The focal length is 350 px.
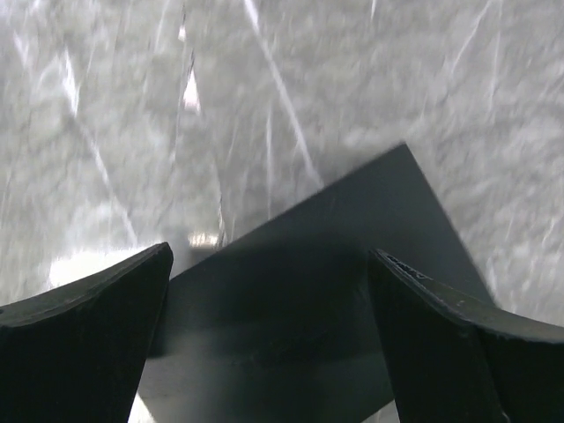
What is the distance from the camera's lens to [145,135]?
173 millimetres

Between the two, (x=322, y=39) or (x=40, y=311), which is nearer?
(x=40, y=311)

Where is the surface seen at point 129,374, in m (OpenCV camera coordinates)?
(-0.050, 0.053, 0.112)

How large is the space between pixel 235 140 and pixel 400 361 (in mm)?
125

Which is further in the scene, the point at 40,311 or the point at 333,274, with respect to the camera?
the point at 333,274

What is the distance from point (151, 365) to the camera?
0.17 m

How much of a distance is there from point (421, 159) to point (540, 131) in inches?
2.92

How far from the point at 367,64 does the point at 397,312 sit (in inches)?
5.35

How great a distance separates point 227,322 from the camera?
172mm

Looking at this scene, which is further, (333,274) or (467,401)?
(333,274)

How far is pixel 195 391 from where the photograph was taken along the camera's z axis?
0.555 ft

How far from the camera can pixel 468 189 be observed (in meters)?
0.19

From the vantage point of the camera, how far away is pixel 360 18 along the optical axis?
18.6 centimetres

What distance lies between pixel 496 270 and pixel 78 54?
248 mm

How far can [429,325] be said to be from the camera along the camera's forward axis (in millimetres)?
86

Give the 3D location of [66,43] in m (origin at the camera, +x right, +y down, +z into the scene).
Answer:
(-0.107, -0.085, 0.170)

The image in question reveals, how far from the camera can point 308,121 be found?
0.595ft

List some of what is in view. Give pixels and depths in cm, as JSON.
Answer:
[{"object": "black box", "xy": [352, 256], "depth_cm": 17.9}]
